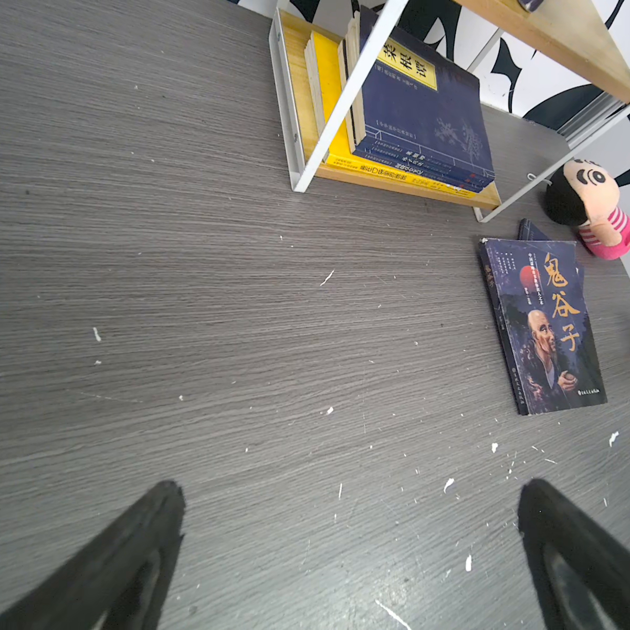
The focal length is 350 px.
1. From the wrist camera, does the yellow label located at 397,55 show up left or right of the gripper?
Measured against the claw, the yellow label located at 397,55 lies right.
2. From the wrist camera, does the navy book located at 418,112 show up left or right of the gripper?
Measured against the claw, the navy book located at 418,112 lies right.
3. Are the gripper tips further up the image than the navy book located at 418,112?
No.
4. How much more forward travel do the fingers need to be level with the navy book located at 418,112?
For the fingertips to be even with the navy book located at 418,112, the arm must advance 35.3 cm.
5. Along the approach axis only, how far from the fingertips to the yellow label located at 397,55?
Projected onto the approach axis, the distance from the fingertips to the yellow label located at 397,55 comes to 37.6 cm.
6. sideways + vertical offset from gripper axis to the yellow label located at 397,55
The sideways and vertical offset from the gripper's axis to the yellow label located at 397,55 is 5.5 cm to the right and 13.7 cm up.
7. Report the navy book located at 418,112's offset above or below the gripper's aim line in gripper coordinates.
The up/down offset of the navy book located at 418,112 from the tool axis, in the end effector's frame, is 8.7 cm up.
